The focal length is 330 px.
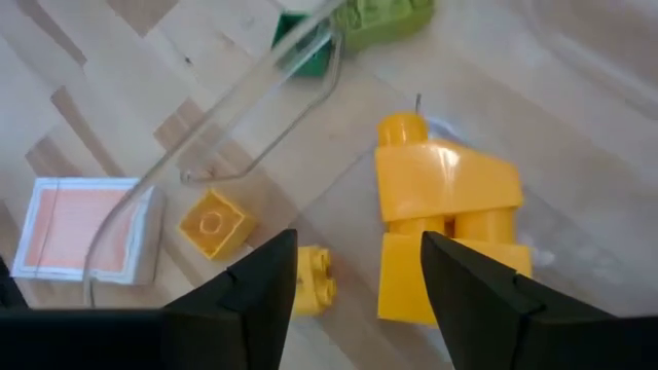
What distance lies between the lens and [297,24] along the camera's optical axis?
0.213 m

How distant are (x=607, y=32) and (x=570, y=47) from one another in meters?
0.021

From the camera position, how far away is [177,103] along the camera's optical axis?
0.243m

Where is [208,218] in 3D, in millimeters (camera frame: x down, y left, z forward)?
(19, 70, 194)

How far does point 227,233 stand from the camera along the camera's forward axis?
0.619ft

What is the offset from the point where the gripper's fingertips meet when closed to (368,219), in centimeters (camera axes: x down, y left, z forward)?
(0.1, -1.3, 8.6)

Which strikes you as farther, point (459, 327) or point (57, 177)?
point (57, 177)

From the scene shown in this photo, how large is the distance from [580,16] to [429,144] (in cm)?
13.5

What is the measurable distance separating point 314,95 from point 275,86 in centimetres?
2.9

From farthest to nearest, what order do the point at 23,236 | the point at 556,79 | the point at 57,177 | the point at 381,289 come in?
the point at 57,177 → the point at 23,236 → the point at 556,79 → the point at 381,289

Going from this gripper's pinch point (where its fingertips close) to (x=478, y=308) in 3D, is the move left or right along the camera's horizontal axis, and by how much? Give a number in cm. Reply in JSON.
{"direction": "right", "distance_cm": 2.2}

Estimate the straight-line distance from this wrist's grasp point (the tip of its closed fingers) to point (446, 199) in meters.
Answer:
0.064

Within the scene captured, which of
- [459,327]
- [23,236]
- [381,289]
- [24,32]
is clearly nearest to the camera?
[459,327]

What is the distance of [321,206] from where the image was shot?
20.3 centimetres

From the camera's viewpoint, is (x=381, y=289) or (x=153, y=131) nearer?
(x=381, y=289)

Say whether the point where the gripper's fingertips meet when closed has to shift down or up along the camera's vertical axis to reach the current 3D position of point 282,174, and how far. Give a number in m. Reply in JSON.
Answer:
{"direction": "up", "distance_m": 0.026}

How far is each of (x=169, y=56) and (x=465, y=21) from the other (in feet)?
0.705

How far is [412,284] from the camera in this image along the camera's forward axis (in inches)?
5.87

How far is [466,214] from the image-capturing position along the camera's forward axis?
0.501 feet

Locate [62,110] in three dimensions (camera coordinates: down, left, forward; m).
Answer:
(-0.061, 0.213, 0.265)

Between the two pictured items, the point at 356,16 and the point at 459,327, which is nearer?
the point at 459,327

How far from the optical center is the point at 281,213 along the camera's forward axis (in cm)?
20.8

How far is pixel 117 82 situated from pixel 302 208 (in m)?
0.185

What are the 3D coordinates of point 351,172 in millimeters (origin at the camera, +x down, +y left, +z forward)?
(-8, -14, 204)

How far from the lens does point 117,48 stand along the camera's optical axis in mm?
268

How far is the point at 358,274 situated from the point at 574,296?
109 mm

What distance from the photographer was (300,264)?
0.162 metres
